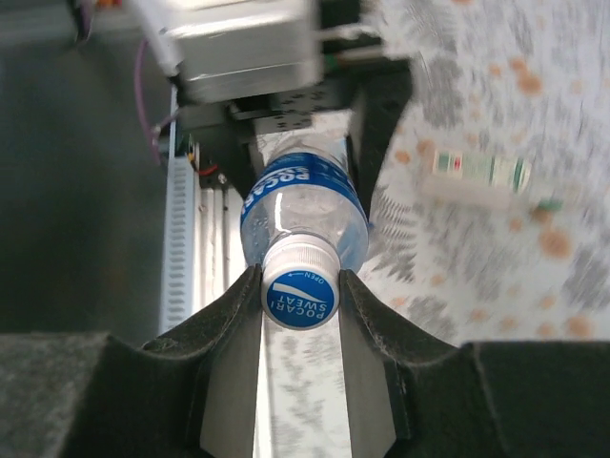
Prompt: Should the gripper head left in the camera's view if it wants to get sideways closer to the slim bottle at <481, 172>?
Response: no

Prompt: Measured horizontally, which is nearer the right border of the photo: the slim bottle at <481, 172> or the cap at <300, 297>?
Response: the slim bottle

